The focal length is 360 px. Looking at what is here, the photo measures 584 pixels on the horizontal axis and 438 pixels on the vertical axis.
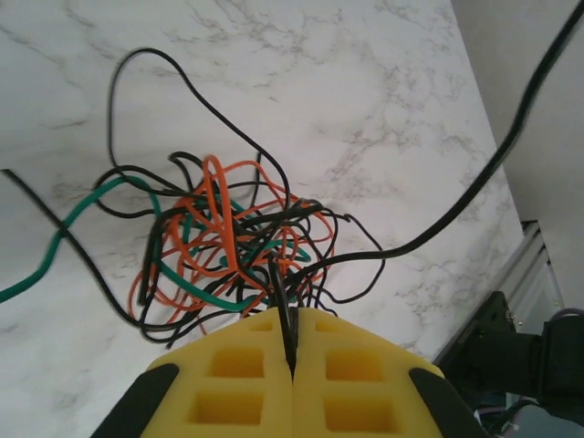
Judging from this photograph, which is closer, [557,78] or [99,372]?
[99,372]

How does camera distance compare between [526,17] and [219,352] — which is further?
[526,17]

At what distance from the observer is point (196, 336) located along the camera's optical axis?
0.706ft

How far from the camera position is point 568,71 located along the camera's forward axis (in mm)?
498

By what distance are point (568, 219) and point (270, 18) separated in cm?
56.3

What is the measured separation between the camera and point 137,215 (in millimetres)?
203

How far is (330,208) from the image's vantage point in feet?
0.983

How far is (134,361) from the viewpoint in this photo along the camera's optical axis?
7.56 inches

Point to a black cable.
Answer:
(283, 305)

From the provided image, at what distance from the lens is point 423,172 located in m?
0.397

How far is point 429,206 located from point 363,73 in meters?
0.160

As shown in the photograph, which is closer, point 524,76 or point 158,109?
point 158,109

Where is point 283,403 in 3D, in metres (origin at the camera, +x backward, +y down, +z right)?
(-0.057, 0.030, -0.001)

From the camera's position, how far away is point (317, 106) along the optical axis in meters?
0.308

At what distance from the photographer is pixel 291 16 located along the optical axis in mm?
304

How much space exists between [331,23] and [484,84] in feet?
1.177

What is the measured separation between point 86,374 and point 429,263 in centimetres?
32.4

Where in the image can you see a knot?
(228, 239)

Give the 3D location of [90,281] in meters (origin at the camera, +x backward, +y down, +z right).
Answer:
(-0.185, 0.033, -0.104)
